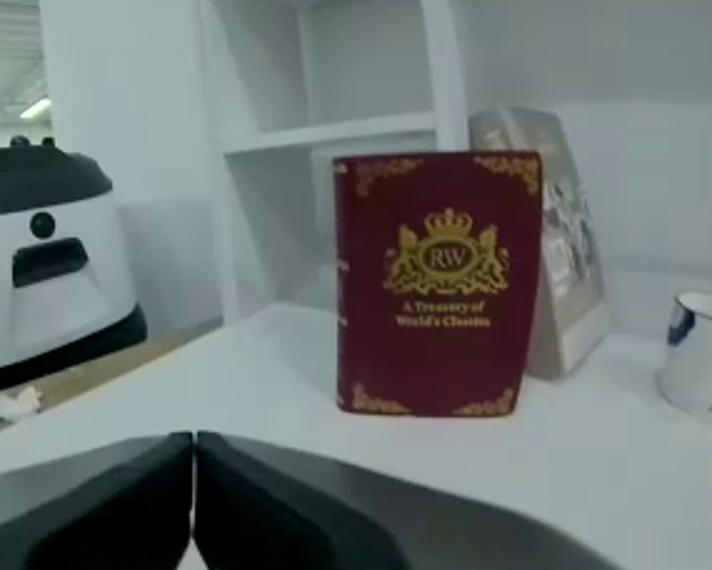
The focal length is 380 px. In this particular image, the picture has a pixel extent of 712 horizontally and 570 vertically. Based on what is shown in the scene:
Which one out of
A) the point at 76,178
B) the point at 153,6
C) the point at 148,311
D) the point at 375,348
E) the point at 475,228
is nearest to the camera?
the point at 475,228

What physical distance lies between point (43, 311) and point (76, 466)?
0.727 metres

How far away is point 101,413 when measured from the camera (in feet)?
1.021

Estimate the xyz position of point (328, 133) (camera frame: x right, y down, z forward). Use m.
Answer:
(-0.022, -0.158, 0.388)

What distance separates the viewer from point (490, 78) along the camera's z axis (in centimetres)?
52.1

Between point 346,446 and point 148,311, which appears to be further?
point 148,311

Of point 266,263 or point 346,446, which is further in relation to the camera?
point 266,263

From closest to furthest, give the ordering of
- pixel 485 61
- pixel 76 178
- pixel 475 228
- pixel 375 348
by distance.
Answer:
pixel 475 228, pixel 375 348, pixel 485 61, pixel 76 178

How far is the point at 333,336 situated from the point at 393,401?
0.543ft

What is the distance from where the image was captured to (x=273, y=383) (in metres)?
0.400

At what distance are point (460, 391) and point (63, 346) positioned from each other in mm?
729

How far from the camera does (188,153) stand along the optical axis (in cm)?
80.1

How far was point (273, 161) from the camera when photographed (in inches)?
21.08

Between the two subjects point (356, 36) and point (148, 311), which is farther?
point (148, 311)

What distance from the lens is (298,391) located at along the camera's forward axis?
39.1 cm

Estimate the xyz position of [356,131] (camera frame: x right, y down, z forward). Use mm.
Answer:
(6, -153, 374)

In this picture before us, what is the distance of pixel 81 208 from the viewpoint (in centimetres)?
62.4

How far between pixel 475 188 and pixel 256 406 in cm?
27.6

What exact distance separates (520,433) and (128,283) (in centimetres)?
82.4

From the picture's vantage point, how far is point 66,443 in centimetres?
26.0

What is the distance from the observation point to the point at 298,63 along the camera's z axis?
0.577 metres

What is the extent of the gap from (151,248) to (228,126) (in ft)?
2.235

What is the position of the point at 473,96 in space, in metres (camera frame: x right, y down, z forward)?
(0.146, -0.208, 0.428)
